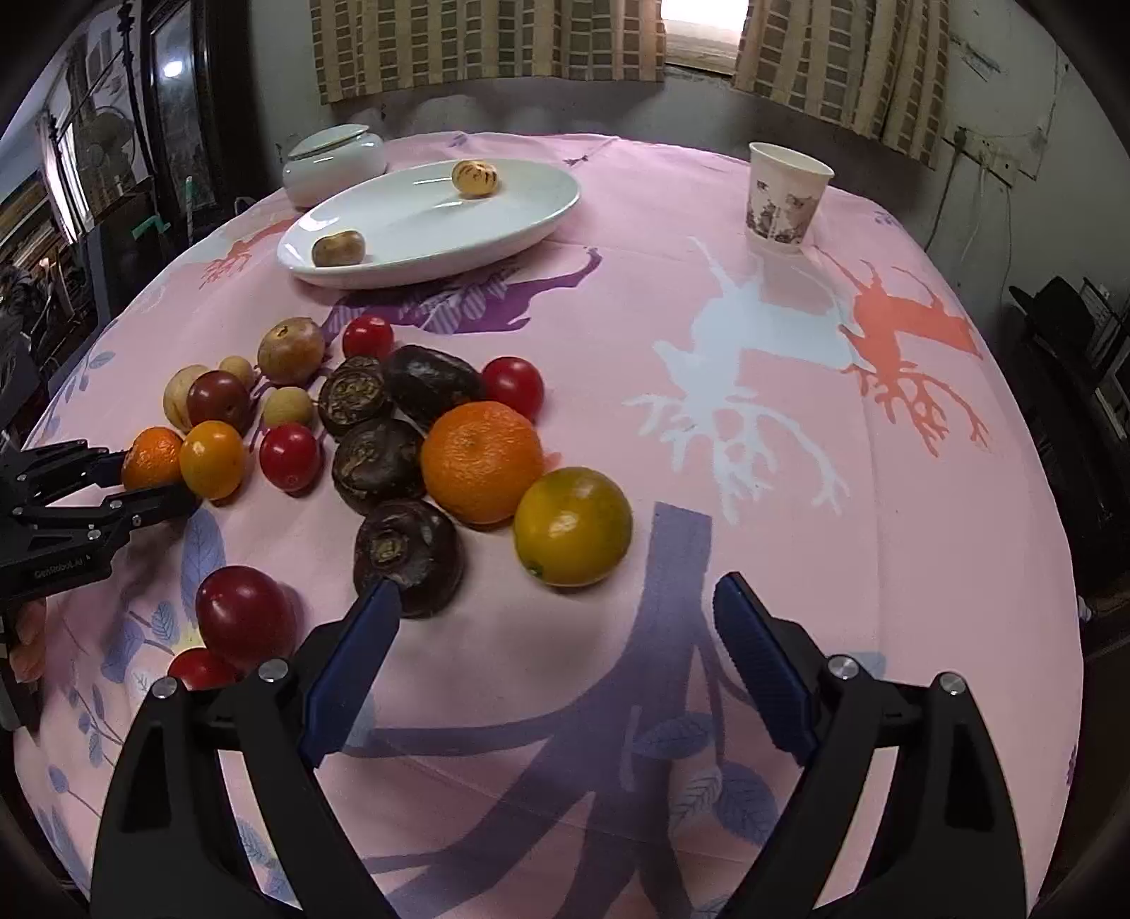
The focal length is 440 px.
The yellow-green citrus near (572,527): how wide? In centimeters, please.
I'd put it at 3.8 centimeters.
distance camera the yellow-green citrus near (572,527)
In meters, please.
It's about 0.128 meters away.
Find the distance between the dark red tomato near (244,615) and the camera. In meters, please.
Estimated at 0.110 meters.
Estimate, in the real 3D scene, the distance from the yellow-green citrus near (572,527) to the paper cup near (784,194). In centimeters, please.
That's roughly 31.0 centimeters.
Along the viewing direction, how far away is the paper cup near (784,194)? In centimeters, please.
It's about 25.6 centimeters away.
